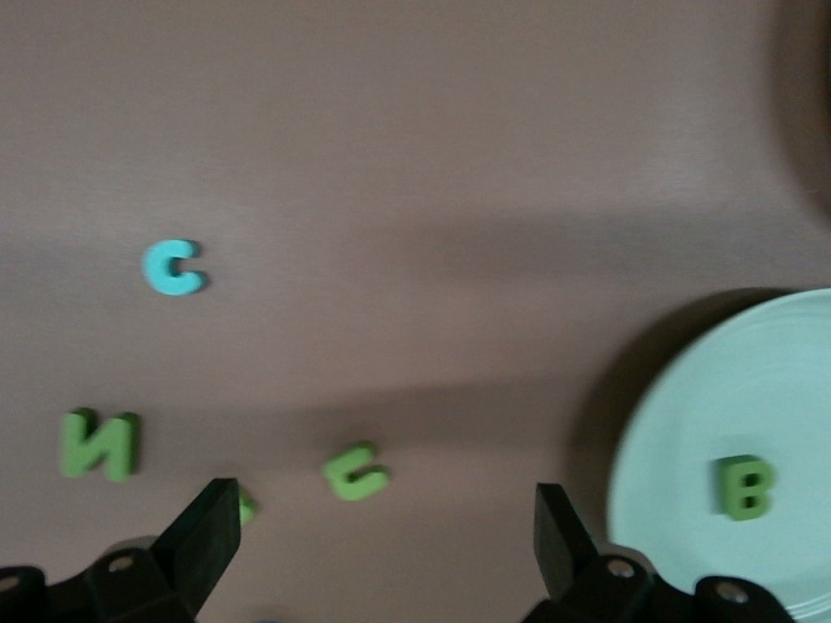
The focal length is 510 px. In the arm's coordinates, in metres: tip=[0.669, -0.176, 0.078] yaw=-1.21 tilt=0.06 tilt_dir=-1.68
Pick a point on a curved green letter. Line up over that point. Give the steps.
Curved green letter: at (355, 473)
Going straight down, the gripper lands at: (389, 424)
Error right in the picture ≈ -0.018 m
Error up in the picture ≈ -0.024 m
Picture right, in the arm's axes = (cos(yaw), sin(yaw)) = (cos(-1.21), sin(-1.21)) = (0.353, -0.936)
Picture up, in the arm's axes = (-sin(yaw), cos(yaw)) = (0.936, 0.353)
Move = error right × picture right + error up × picture up = -0.018 × (0.353, -0.936) + (-0.024) × (0.936, 0.353) = (-0.029, 0.008) m
New position = tip + move = (0.669, -0.176) + (-0.029, 0.008) = (0.640, -0.168) m
Length of the move = √((-0.029)² + 0.008²) = 0.030 m
Already lined up (within 0.02 m)? 0.030 ≥ 0.02, so no
